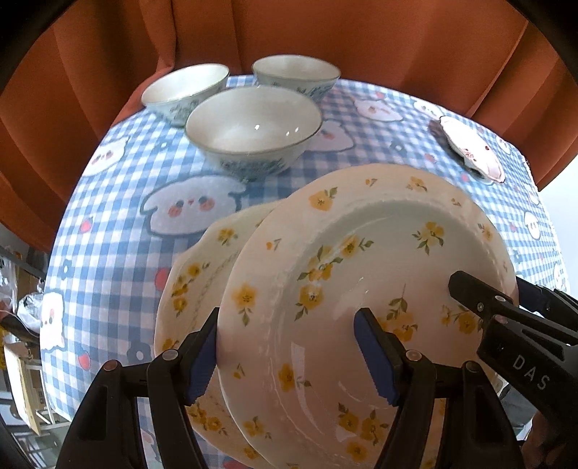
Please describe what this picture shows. A black gripper holds a large plate with yellow flowers above a similar plate on a blue and white tablecloth, with three white bowls and a small white dish farther back.
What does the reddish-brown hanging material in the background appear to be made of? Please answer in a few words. Fabric, like a curtain
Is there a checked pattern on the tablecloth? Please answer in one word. Yes
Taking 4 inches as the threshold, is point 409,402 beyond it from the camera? No.
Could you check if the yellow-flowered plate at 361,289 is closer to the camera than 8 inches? Yes.
